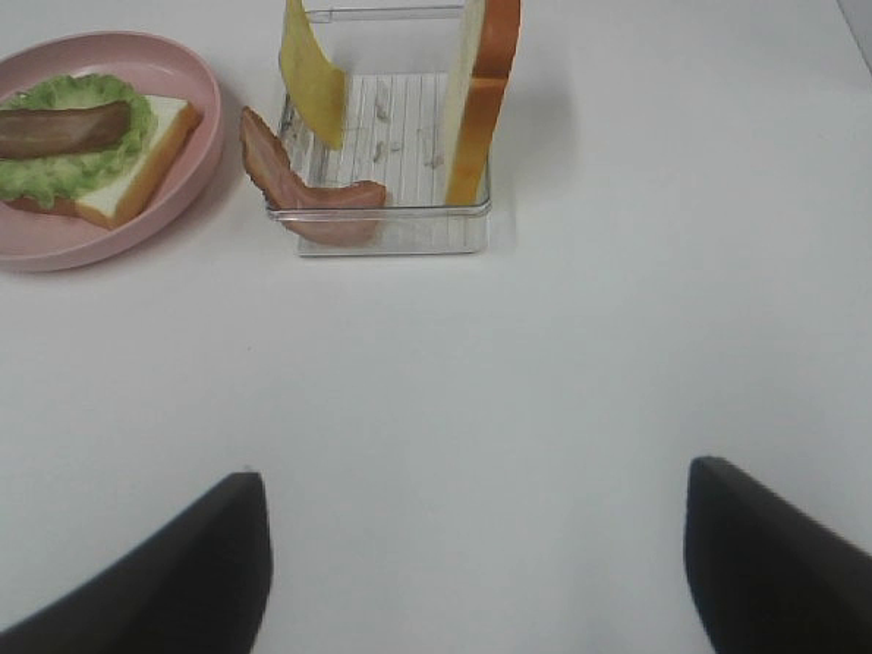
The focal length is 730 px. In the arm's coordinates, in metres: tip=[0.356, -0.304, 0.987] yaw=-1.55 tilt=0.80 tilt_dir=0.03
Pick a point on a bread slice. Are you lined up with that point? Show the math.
Bread slice: at (479, 69)
Spot straight below the gripper: (461, 617)
Error right in the image ≈ 0.010 m
Error up in the image ≈ 0.267 m
Image right, in the arm's axes = (cos(yaw), sin(yaw)) = (cos(-1.55), sin(-1.55)) = (0.021, -1.000)
Image up, in the arm's axes = (-sin(yaw), cos(yaw)) = (1.000, 0.021)
Move = error right × image right + error up × image up = 0.010 × (0.021, -1.000) + 0.267 × (1.000, 0.021) = (0.267, -0.004) m
Goal = tip + move = (0.356, -0.304) + (0.267, -0.004) = (0.623, -0.308) m
Length of the move = √(0.267² + (-0.004)²) = 0.267 m
Lined up (within 0.02 m)? 0.267 ≥ 0.02, so no
